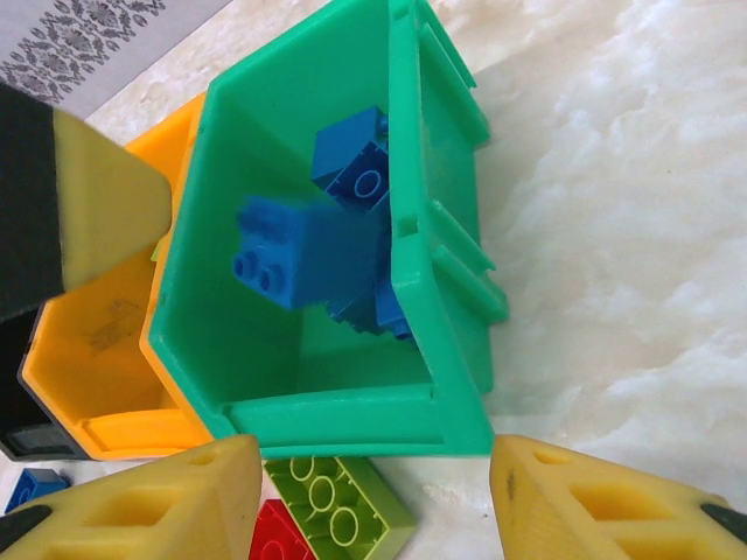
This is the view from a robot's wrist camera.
<question>Is the small blue brick seen at (37, 483) more or less of a hazard to an arm working on the left side of the view than to one on the right?</question>
<answer>more</answer>
<question>To keep clear of the small blue brick seen at (37, 483), should the operator jog the gripper to the right or left, as seen in the camera image?</question>
<answer>right</answer>
